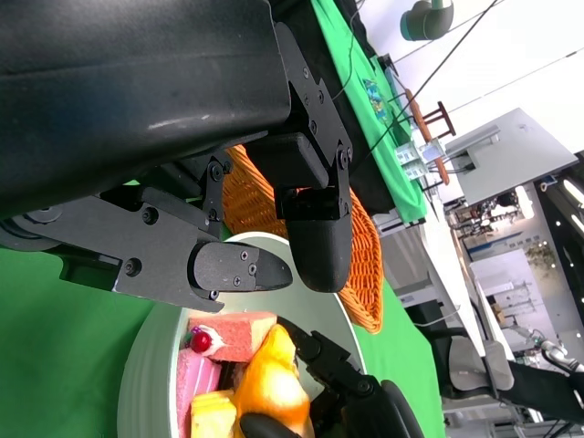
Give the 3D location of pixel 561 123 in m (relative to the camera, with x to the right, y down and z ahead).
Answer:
(1.417, -0.521, 1.896)

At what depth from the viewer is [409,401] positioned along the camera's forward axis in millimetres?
612

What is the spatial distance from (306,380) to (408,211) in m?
0.785

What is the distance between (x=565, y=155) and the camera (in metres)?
1.176

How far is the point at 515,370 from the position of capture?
1853 mm

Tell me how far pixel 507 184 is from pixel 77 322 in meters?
1.339

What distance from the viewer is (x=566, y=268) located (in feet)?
16.009

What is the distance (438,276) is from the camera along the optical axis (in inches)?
46.90

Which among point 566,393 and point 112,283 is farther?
point 566,393

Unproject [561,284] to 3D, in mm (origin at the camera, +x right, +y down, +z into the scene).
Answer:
(3654, 888, 4891)

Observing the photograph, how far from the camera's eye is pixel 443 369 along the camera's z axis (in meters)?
1.756

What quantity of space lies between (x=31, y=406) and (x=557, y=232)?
233.69 inches

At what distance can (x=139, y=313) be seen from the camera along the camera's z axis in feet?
0.837

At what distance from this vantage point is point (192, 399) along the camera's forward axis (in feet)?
0.778

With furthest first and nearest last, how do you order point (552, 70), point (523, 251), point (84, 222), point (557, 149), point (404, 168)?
point (523, 251), point (552, 70), point (557, 149), point (404, 168), point (84, 222)

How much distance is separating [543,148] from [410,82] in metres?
0.898

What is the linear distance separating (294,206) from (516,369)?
7.262 ft

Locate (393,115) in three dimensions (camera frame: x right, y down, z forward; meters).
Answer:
(0.324, -0.357, 1.212)

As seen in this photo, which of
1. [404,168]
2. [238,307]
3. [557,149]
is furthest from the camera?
[557,149]

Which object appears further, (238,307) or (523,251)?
(523,251)

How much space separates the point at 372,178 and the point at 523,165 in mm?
629

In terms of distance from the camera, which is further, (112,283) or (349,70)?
(349,70)

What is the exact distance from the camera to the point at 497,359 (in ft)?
5.807
